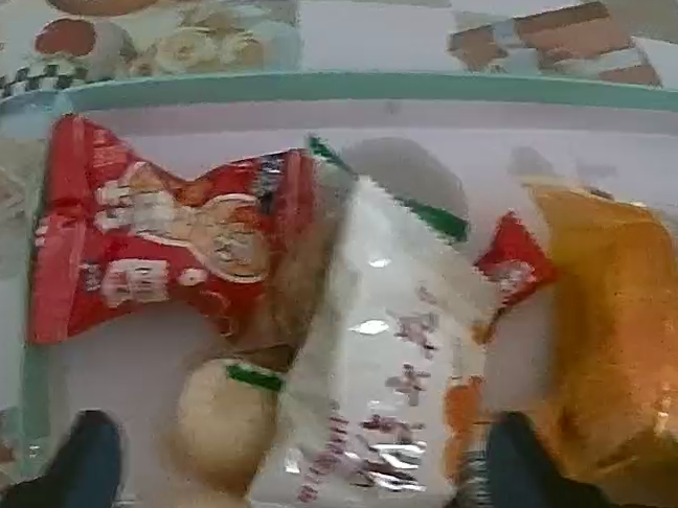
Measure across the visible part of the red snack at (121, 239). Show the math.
Physical span ~ 7.1 cm
Edges: (38, 226), (276, 263)
Span in the image = sqrt((276 - 38)**2 + (263 - 226)**2) = 241 px
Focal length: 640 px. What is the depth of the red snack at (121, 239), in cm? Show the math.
Depth = focal length * physical span / span in the image = 640 * 7.1 / 241 = 18.9 cm
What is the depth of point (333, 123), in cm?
22.9
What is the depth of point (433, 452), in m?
0.154
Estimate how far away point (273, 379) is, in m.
0.163
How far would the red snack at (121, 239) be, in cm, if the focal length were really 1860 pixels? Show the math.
Depth = focal length * physical span / span in the image = 1860 * 7.1 / 241 = 54.8 cm
